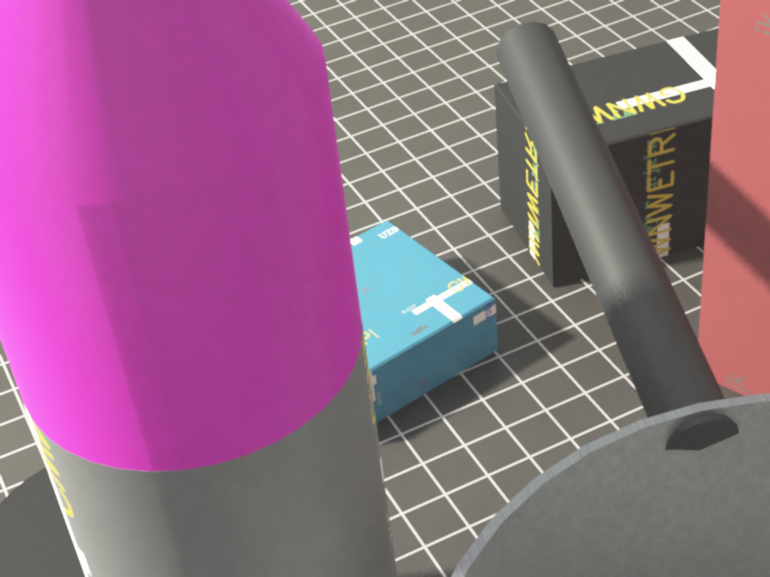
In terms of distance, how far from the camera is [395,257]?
585 millimetres

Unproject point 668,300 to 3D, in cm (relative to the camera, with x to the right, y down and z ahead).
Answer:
(8.2, 0.4, 41.0)

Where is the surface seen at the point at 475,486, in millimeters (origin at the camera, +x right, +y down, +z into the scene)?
(33, 73, 523)

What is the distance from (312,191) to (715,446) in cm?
15.1

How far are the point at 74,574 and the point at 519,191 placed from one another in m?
0.248

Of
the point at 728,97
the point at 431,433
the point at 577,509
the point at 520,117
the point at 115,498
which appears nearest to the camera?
the point at 115,498

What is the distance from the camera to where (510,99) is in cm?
59.7

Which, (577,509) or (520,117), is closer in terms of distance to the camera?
(577,509)

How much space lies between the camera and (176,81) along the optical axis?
278 mm

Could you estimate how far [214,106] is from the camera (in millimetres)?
282

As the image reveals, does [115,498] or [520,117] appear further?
[520,117]

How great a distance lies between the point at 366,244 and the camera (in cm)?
59.3

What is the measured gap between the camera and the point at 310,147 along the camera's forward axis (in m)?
0.302

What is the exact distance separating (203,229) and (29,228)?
0.035 meters

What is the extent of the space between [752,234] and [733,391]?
78 millimetres

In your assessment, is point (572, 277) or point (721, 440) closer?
point (721, 440)

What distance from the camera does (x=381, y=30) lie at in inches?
30.98

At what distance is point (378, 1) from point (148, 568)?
0.518 meters

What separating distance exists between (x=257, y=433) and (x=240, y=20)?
0.319 ft

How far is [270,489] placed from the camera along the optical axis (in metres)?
0.341

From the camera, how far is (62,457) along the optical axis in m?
0.341

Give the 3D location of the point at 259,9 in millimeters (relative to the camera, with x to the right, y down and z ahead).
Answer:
(-26, -58, 293)

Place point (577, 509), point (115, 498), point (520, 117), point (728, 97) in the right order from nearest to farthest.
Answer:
1. point (115, 498)
2. point (577, 509)
3. point (728, 97)
4. point (520, 117)
